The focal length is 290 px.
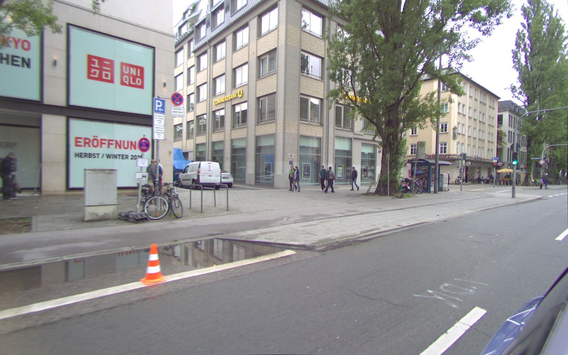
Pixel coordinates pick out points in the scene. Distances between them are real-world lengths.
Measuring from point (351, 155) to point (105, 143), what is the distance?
2003cm

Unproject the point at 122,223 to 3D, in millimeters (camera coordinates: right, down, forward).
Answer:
(-4203, 1270, 7822)

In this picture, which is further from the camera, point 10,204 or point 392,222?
point 10,204

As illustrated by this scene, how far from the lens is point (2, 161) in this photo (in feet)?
36.4

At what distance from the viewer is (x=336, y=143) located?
86.2ft

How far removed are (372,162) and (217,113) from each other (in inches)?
673

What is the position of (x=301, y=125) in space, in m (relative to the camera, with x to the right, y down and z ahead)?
(1.63, -3.63, 22.99)

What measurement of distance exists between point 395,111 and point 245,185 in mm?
12153

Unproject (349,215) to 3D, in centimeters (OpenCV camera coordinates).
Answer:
(239, 136, 1010)

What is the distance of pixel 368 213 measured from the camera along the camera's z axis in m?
10.5

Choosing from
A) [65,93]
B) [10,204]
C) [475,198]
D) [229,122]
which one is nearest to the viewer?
[10,204]

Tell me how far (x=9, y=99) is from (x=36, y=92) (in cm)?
95

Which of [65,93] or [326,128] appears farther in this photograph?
[326,128]

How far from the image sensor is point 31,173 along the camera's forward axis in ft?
47.0

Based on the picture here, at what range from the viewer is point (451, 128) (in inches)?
1716

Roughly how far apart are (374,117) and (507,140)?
2280 inches

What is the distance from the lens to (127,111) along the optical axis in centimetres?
1501

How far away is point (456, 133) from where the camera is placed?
42965mm

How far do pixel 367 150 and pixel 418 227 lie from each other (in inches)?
872

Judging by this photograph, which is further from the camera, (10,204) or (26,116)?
(26,116)

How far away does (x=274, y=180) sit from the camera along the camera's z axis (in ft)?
75.2

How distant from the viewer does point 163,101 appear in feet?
29.2

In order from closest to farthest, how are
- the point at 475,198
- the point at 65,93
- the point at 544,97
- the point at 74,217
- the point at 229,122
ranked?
1. the point at 74,217
2. the point at 65,93
3. the point at 475,198
4. the point at 229,122
5. the point at 544,97
